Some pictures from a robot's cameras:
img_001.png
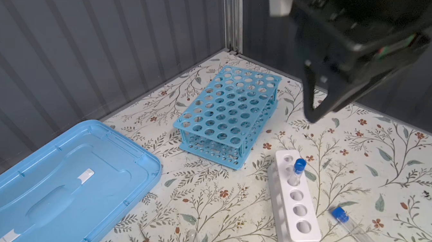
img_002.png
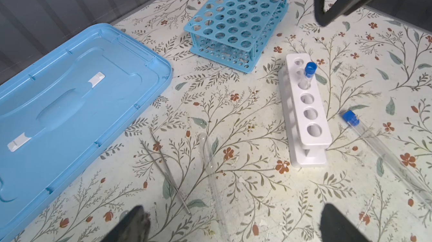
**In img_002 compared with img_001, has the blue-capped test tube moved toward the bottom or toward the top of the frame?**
toward the top

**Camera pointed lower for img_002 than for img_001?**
yes

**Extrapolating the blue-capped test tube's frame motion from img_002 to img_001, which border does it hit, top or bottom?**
bottom

